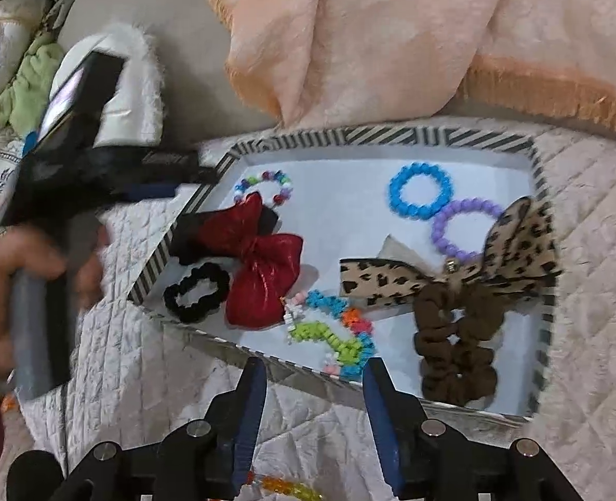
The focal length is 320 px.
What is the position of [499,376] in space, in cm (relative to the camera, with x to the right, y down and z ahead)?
(11.3, 7.1, 15.4)

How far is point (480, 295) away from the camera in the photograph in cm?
16.6

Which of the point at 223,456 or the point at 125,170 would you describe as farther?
the point at 125,170

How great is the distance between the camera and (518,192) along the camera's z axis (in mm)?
229

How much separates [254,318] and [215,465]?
16.8 centimetres

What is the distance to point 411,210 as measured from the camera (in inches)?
9.80

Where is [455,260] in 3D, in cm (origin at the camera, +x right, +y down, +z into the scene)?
(10.0, 0.5, 20.3)

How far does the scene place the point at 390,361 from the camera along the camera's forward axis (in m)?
0.187

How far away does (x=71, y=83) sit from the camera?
0.149 metres

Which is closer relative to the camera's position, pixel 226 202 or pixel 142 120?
pixel 226 202

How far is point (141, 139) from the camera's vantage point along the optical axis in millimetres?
451

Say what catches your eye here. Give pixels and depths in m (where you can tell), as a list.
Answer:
- black scrunchie (198,292)
- neon bracelet (338,333)
- purple bracelet (463,229)
- striped-rim tray (359,136): 0.304 m
- blue bracelet (418,198)
- leopard bow (489,261): 0.165 m

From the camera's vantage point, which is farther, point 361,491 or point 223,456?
point 361,491

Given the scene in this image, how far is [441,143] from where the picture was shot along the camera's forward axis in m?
0.268

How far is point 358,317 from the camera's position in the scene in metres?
0.208

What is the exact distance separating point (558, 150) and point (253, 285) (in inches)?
12.81

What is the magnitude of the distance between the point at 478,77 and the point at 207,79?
0.425 m

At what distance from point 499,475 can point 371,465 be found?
0.379 feet
